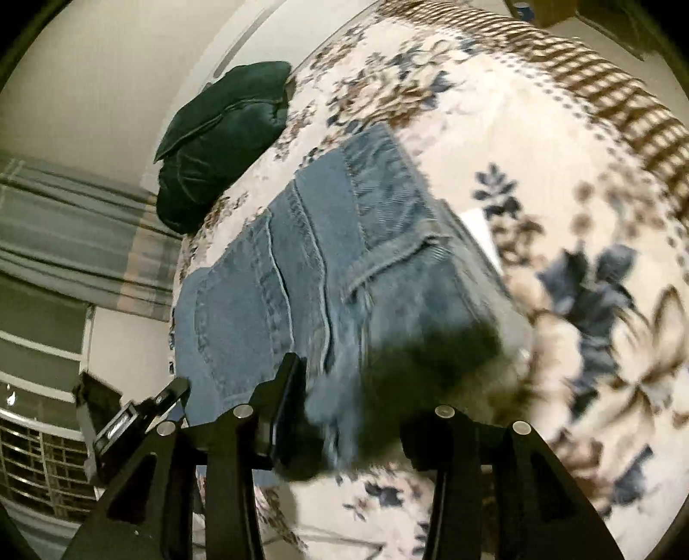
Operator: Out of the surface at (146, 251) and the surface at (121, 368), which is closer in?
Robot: The surface at (121, 368).
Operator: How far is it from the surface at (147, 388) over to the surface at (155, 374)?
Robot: 0.11 m.
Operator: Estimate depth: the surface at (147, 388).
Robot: 1.25 m.
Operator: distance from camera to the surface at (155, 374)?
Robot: 1.32 m.
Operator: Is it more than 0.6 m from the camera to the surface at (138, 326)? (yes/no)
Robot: Yes.
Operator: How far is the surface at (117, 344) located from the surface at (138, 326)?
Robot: 0.20 m.
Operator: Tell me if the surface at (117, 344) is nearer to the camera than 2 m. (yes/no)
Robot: Yes.
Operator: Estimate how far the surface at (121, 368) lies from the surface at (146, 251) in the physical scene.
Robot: 0.80 m.
